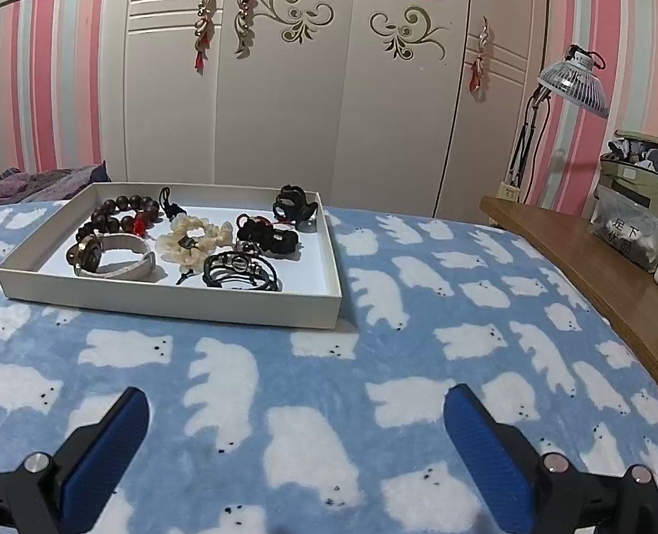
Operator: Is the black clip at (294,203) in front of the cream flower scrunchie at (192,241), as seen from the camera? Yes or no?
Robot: No.
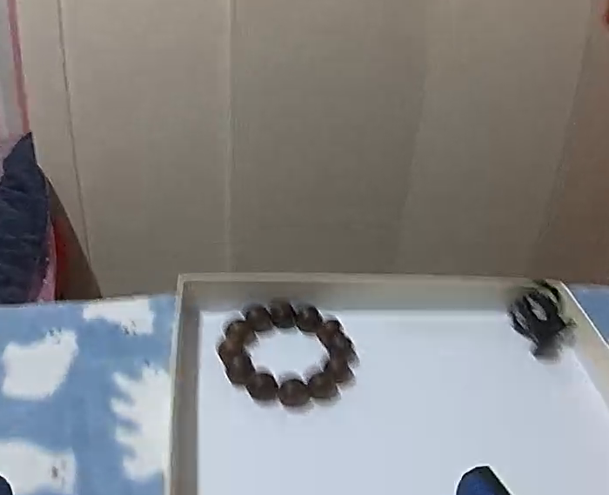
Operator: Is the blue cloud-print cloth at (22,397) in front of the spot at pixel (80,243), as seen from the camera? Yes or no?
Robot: Yes.
